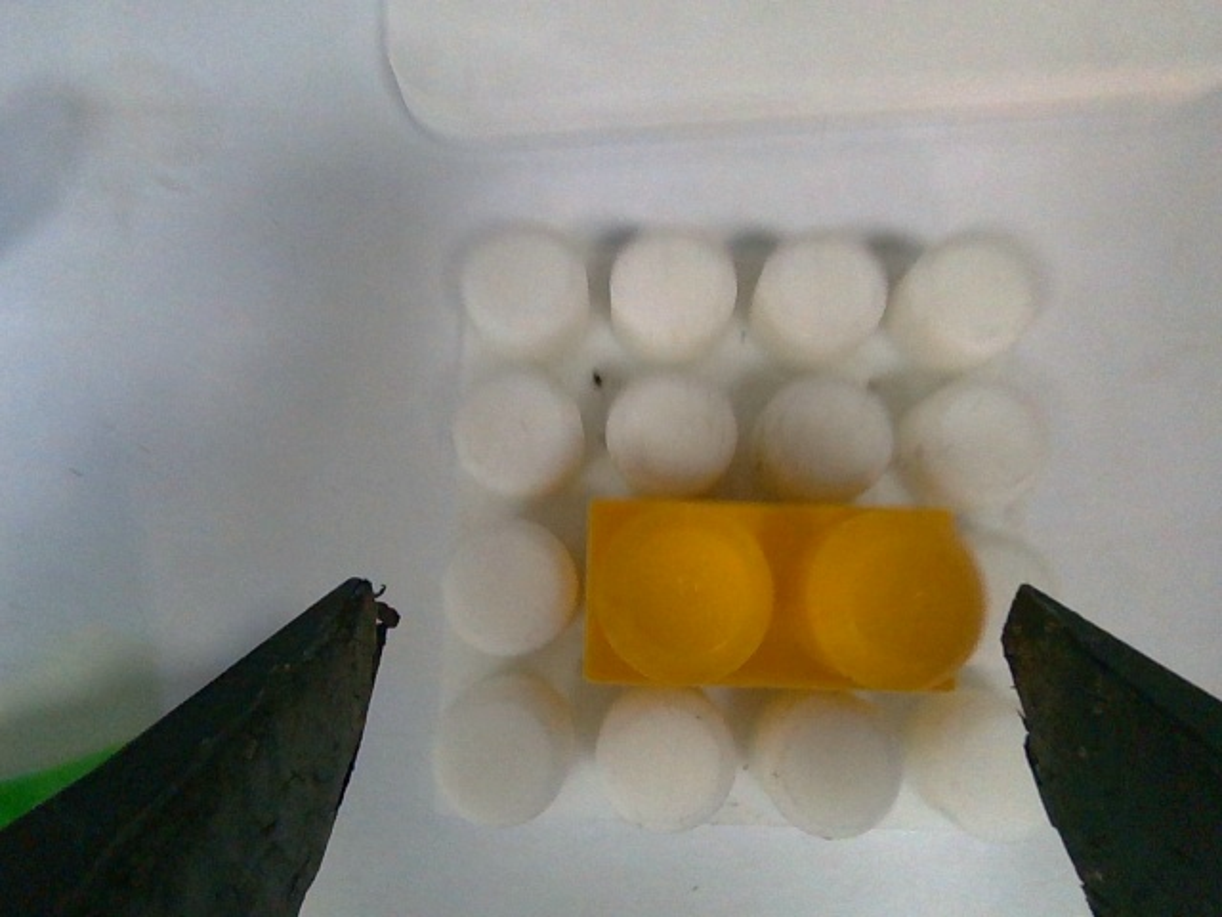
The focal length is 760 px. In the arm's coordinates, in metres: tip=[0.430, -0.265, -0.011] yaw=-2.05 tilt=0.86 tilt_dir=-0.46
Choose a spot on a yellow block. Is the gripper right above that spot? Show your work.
Yellow block: at (774, 595)
Spot straight below the gripper: (678, 620)
Gap right in the picture ~ 0.015 m
Gap up in the picture ~ 0.006 m
Picture right, in the arm's axes = (cos(yaw), sin(yaw)) = (cos(-2.05), sin(-2.05)) = (-0.461, -0.887)
Picture up, in the arm's axes = (-sin(yaw), cos(yaw)) = (0.887, -0.461)
Move = gap right * picture right + gap up * picture up = 0.015 * (-0.461, -0.887) + 0.006 * (0.887, -0.461) = (-0.002, -0.016) m
New position = tip + move = (0.430, -0.265) + (-0.002, -0.016) = (0.428, -0.281) m
Distance to move = sqrt((-0.002)**2 + (-0.016)**2) = 0.016 m
Lined up (within 0.02 m)? 0.016 < 0.02, so yes
